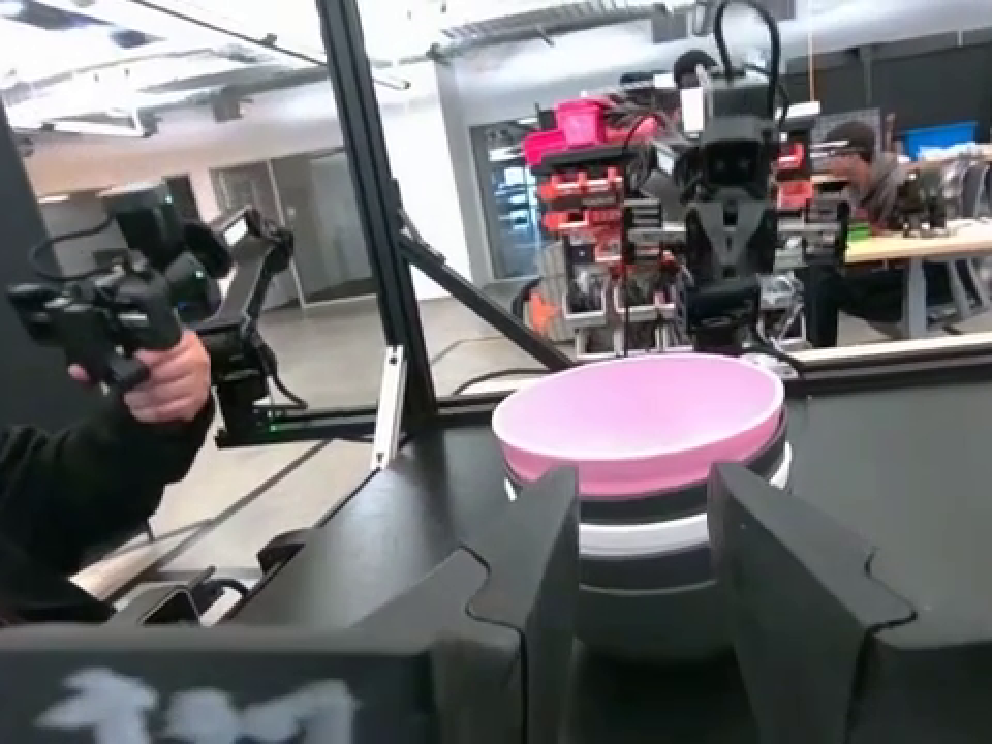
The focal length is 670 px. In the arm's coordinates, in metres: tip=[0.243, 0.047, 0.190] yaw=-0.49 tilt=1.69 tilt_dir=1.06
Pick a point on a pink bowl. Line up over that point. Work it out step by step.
Pink bowl: at (637, 420)
Going straight down, the gripper lands: below the picture
Gap right in the picture ≈ 0.015 m
Gap up in the picture ≈ 0.296 m
Picture right, in the arm's axes = (cos(yaw), sin(yaw)) = (cos(-0.49), sin(-0.49)) = (0.882, -0.471)
Picture up, in the arm's axes = (-sin(yaw), cos(yaw)) = (0.471, 0.882)
Move = gap right × picture right + gap up × picture up = 0.015 × (0.882, -0.471) + 0.296 × (0.471, 0.882) = (0.153, 0.254) m
New position = tip + move = (0.243, 0.047) + (0.153, 0.254) = (0.396, 0.301) m
Distance to move = √(0.153² + 0.254²) = 0.297 m
Lined up before the move (within 0.02 m)? 0.297 ≥ 0.02, so no
